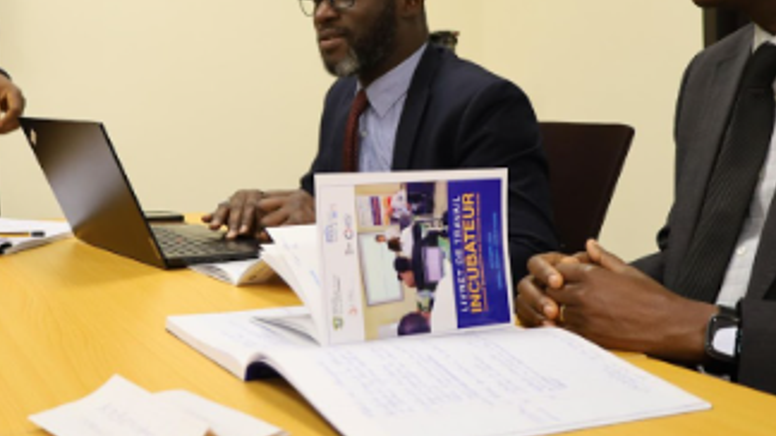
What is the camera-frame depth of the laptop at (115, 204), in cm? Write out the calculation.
Edges: (20, 118), (212, 263)
Actual span parallel to the image plane ≈ 39.4 cm
Apparent span = √((212 − 20)² + (263 − 118)²) = 241 px
Focal length ≈ 970 px
Distance from the camera = focal length × actual span / apparent span = 970 × 39.4 / 241 = 158.6 cm
